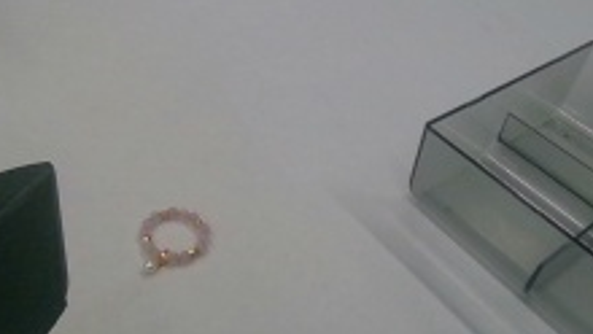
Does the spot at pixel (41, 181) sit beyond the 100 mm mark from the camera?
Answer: No.
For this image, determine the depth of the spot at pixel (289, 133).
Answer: 273 mm.
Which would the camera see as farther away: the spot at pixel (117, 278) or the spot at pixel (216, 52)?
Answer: The spot at pixel (216, 52).
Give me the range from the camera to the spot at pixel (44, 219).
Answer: 82 mm.
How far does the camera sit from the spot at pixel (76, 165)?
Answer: 243 mm.
